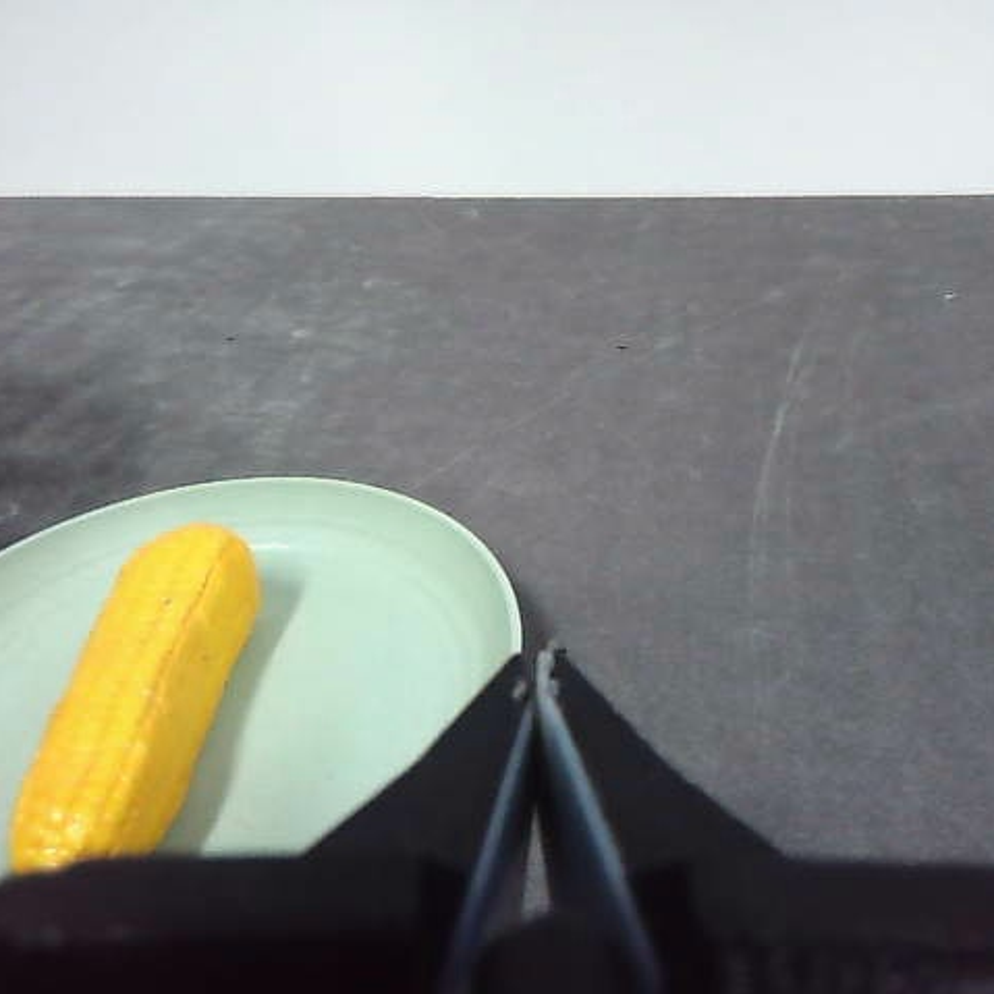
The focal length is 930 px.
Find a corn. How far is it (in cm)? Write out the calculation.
Pixel: (102, 789)
Opposite edges: (71, 679), (205, 735)
Apparent size = sqrt((205 - 71)^2 + (735 - 679)^2) = 145 px
Real size ≈ 3.9 cm
Depth = focal length * real size / apparent size = 930 * 3.9 / 145 = 25.0 cm
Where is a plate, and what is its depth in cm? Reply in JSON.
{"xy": [389, 617], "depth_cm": 32.1}
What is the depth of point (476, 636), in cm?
30.3
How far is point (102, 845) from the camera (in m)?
0.221
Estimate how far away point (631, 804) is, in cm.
8.8
